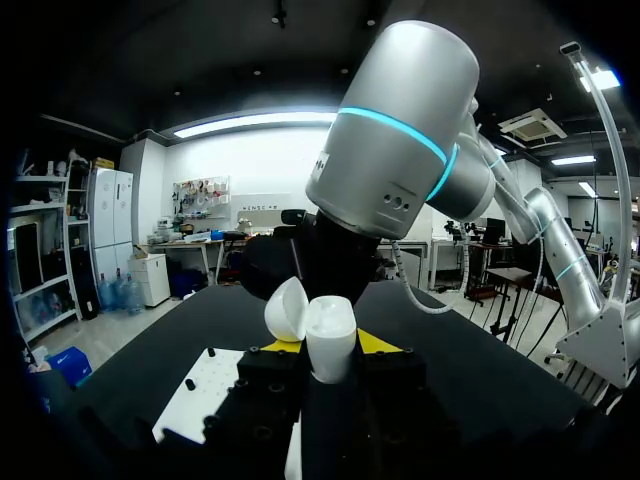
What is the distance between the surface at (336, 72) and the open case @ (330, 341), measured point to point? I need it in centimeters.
315.6
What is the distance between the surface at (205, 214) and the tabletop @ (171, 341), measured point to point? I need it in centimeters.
322.3
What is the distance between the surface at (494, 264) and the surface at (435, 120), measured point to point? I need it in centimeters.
359.6
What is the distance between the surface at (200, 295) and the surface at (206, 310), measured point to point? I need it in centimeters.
13.0
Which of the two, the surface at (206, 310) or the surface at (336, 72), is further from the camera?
surface at (336, 72)
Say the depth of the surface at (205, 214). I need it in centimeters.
286.9
